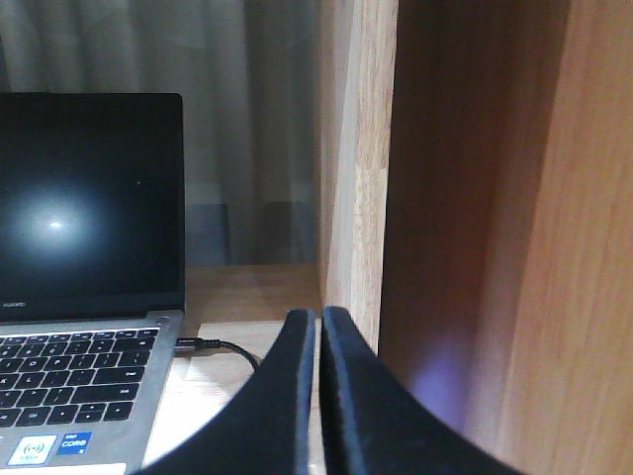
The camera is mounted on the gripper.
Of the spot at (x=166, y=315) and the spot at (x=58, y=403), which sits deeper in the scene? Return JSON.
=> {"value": "spot at (x=166, y=315)"}
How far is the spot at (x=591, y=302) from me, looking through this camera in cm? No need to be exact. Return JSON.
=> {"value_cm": 26}
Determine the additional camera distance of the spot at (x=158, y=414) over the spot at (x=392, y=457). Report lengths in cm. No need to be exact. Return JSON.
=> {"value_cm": 30}
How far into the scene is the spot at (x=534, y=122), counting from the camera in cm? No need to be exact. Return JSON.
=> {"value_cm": 30}
